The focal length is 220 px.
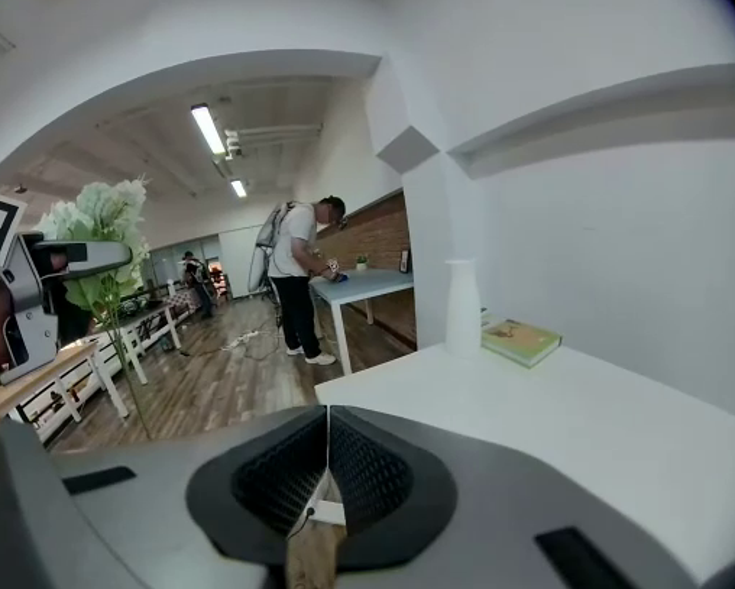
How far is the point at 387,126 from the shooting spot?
1.079 meters

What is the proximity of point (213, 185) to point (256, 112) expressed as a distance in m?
2.988

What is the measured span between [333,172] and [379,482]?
298.2 cm

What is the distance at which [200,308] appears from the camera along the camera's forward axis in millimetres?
4177

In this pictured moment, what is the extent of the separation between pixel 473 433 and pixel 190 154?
4.662 metres

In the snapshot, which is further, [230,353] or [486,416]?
[230,353]

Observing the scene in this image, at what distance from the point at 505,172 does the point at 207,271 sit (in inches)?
200.97

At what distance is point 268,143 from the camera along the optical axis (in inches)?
101.93

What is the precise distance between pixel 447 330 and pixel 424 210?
91.5 centimetres

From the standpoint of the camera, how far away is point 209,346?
2.553 metres

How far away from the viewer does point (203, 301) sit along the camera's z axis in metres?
3.783

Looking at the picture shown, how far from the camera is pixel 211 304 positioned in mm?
3976

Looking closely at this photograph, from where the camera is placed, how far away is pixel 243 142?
2323 mm

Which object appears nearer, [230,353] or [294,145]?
[230,353]

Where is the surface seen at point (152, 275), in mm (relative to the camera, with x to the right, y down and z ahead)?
(-5158, -503, 3820)

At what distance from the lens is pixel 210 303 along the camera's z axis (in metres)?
3.897

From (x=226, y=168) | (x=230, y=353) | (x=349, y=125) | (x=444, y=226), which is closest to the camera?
(x=444, y=226)

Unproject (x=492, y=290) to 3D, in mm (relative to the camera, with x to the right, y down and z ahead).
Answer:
(684, -25, 1149)

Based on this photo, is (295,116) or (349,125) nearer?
(349,125)

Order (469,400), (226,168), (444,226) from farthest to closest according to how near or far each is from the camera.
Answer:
(226,168)
(444,226)
(469,400)

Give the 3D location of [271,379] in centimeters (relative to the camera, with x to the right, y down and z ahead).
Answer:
(-84.9, 77.5, 177.0)

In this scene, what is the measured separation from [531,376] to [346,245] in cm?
287.7

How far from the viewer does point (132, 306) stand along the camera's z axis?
1.952 meters
